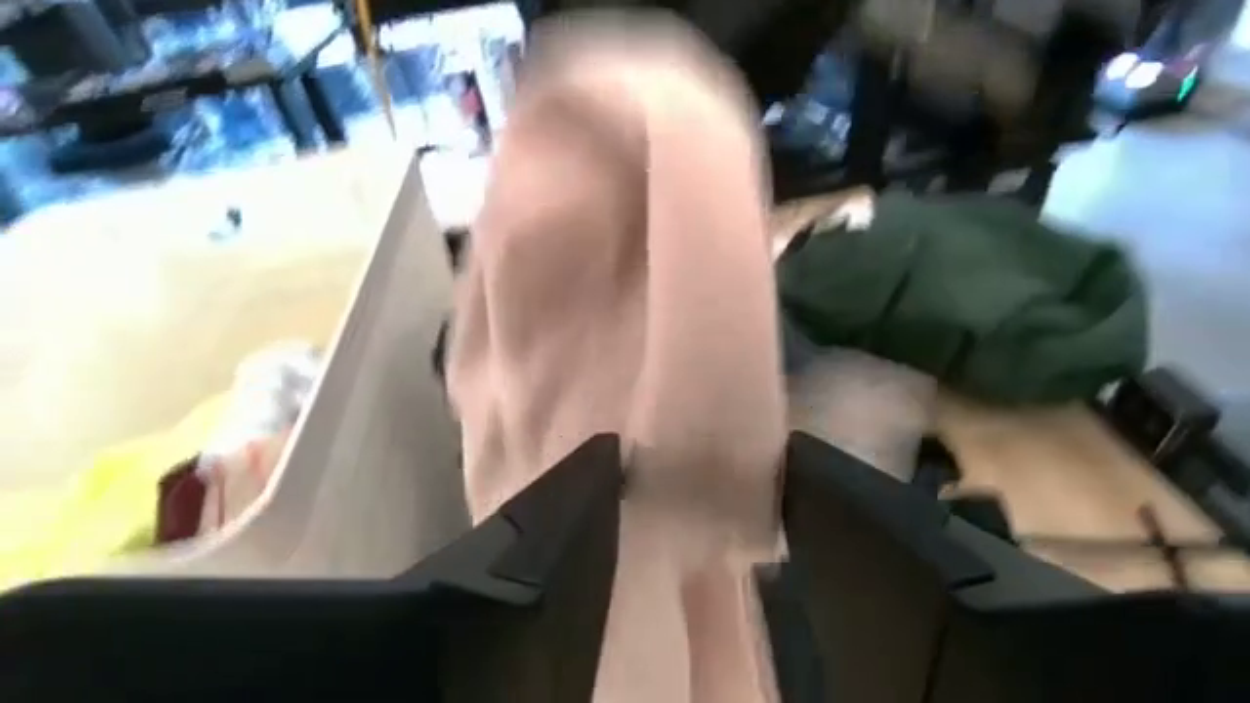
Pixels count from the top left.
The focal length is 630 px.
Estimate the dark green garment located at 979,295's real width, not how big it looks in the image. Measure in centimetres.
I'd estimate 14.4 centimetres.
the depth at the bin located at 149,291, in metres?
Estimated at 0.514 metres.
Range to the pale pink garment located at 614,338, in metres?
Depth: 0.125 metres.
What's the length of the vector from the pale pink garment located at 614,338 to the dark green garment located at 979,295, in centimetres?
My estimate is 37.9 centimetres.
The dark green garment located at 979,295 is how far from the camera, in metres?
It's 0.419 metres away.
